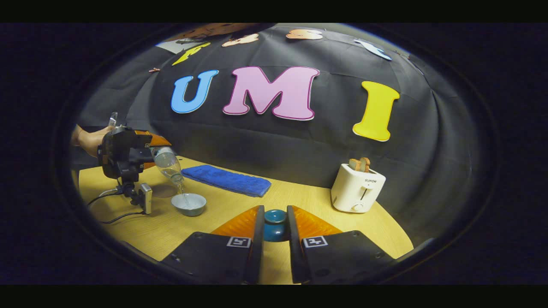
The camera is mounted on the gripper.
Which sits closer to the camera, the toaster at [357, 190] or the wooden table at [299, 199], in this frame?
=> The toaster.
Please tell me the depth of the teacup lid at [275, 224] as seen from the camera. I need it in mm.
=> 117 millimeters.
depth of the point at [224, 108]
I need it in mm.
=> 484 millimeters.
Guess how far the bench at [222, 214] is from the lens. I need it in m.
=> 0.278 meters.
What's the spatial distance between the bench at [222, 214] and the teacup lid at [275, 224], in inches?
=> 8.6 inches.
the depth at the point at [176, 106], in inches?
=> 20.0 inches.
